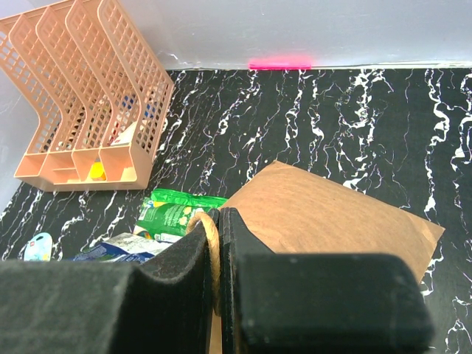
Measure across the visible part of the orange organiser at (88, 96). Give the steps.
Real size ≈ 36.6 cm
Opposite edges: (24, 96), (172, 93)
Apparent size = √((172 - 24)² + (96 - 93)²) = 148 px
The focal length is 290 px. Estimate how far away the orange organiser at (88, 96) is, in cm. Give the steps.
Distance = focal length × real size / apparent size = 290 × 36.6 / 148 = 71.7 cm
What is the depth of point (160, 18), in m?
0.716
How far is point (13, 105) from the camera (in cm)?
79.5
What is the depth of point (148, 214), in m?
0.591
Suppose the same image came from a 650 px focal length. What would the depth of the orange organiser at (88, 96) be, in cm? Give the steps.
Distance = focal length × real size / apparent size = 650 × 36.6 / 148 = 160.7 cm
